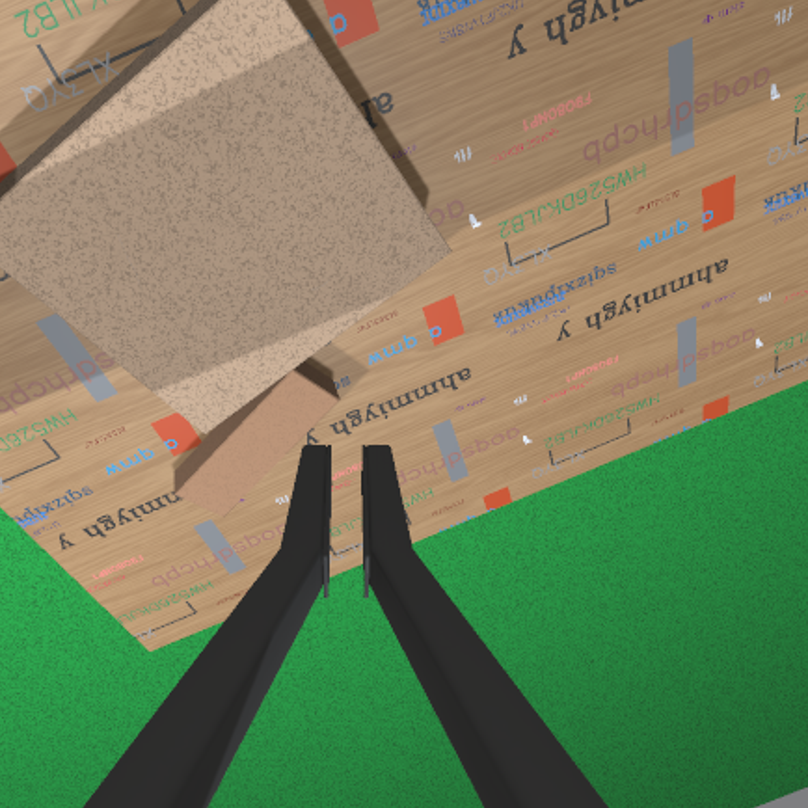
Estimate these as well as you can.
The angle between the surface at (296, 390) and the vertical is 90°.
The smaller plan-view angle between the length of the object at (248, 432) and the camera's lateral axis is 44°.
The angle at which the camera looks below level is 50°.
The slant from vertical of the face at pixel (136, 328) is 90°.
